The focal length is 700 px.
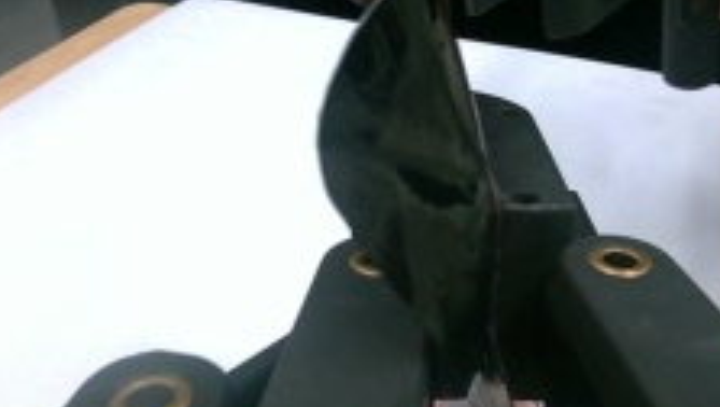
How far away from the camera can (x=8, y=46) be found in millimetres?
2060

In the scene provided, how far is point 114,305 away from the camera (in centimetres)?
37.1

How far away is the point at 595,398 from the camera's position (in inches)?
2.73

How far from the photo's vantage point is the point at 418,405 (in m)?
0.06

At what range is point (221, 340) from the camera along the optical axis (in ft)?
1.14

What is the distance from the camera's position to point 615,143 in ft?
1.53

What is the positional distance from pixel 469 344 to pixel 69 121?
492 mm

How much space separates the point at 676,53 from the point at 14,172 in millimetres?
402

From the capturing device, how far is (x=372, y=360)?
0.210 ft

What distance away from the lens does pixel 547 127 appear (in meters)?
0.48

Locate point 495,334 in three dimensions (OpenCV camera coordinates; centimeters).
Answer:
(1.6, 1.5, 8.0)

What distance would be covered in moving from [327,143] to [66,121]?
1.636 feet

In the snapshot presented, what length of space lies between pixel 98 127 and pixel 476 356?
473mm

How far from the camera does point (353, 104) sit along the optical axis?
0.06m

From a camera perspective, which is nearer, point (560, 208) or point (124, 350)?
point (560, 208)

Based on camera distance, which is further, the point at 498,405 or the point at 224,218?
the point at 224,218

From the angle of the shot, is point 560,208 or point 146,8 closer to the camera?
point 560,208

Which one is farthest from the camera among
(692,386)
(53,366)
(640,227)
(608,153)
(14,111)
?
(14,111)

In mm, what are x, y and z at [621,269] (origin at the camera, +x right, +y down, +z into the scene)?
(28, 7, 73)

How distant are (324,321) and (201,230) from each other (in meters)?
0.35

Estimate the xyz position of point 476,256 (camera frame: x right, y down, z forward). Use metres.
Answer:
(0.012, 0.006, 0.074)

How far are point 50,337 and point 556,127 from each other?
13.32 inches

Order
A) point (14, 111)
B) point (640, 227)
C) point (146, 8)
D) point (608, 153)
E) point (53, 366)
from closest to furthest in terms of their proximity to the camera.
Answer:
point (53, 366)
point (640, 227)
point (608, 153)
point (14, 111)
point (146, 8)
